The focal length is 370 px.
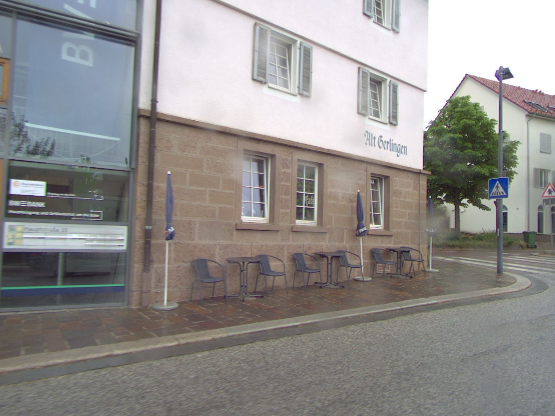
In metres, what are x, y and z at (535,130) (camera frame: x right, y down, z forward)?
(22.33, -6.44, 34.27)

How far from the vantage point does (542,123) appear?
1369 inches

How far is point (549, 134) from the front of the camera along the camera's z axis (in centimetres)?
3513

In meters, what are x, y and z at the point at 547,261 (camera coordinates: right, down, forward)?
(10.01, 1.94, 14.60)

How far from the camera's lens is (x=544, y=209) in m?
34.4

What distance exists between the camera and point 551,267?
12.9m

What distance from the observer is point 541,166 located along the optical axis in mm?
34784

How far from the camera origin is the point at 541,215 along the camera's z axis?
3418 cm

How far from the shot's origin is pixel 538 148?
34.6m

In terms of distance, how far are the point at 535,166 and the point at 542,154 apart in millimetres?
1585

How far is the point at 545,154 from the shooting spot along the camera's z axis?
3479 cm

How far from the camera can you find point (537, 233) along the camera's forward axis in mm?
33819

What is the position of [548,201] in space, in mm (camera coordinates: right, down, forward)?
(23777, -502, 34670)
